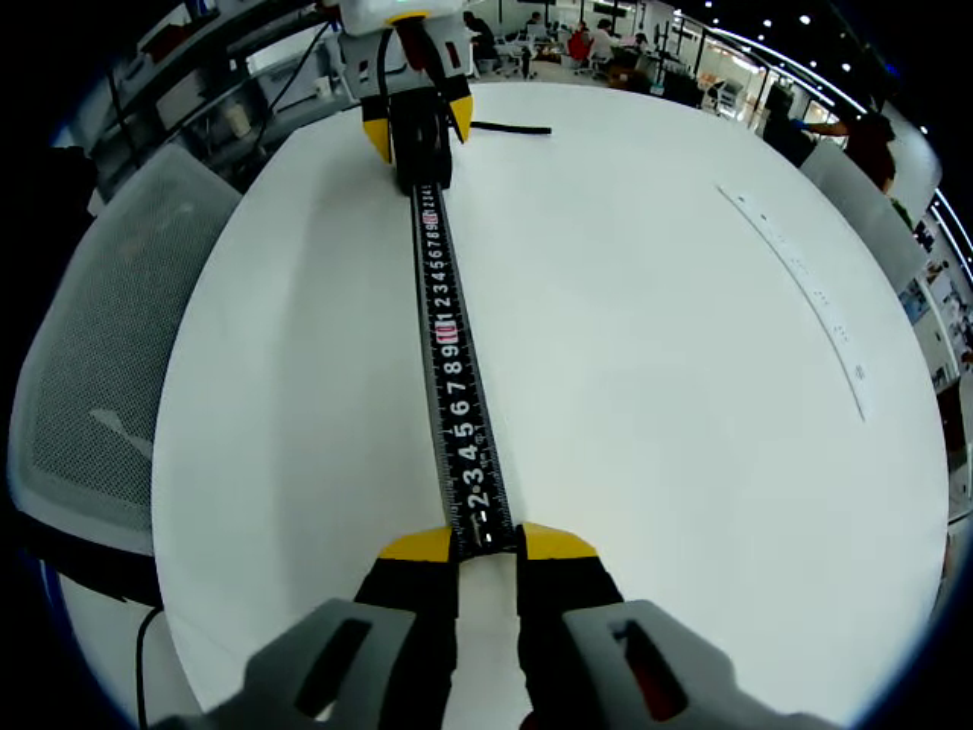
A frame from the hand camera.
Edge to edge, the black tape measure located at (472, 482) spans 2.3cm.
